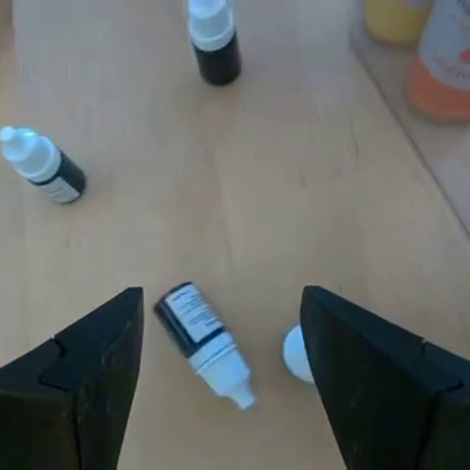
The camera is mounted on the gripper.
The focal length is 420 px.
Query: Ignore everything else; how wide is the small bottle at pixel (x=188, y=319)?
Result: 1.7 cm.
Query: how big is the small bottle at pixel (x=188, y=319) lengthwise
Result: 4.9 cm.
Query: Please tell me the depth of the white cap at pixel (x=212, y=30) as seen from the camera.
Result: 16.7 cm.
